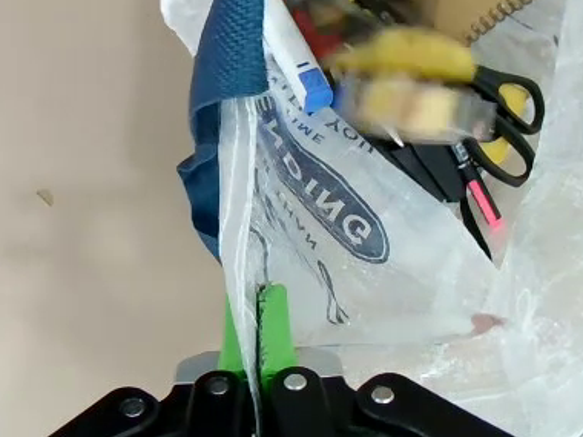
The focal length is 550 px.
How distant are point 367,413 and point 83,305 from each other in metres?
0.285

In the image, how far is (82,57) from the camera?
330mm

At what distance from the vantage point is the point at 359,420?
10.5cm

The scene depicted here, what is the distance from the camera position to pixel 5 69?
32.1cm

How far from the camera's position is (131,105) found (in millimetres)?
339

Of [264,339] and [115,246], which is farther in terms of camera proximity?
[115,246]

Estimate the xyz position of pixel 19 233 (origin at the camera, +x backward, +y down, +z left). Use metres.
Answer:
(-0.332, 0.011, 0.178)

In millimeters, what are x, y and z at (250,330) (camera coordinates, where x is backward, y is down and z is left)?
(-128, 26, 10)

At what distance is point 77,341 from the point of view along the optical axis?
1.131 ft

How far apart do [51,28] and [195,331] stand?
0.732 feet

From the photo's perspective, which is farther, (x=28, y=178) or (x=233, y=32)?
(x=28, y=178)

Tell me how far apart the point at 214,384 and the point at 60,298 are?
0.874 ft

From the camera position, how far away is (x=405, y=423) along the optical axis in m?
0.100

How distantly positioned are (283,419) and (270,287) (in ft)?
0.164

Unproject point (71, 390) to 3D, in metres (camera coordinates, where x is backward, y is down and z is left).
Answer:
(-0.346, 0.119, 0.150)

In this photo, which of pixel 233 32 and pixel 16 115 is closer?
pixel 233 32

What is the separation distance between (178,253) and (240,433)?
262 mm

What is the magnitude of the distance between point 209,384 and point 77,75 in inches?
11.02

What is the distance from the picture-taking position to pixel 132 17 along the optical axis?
33.4 cm

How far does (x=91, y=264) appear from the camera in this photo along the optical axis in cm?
34.3

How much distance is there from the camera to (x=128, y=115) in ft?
1.113
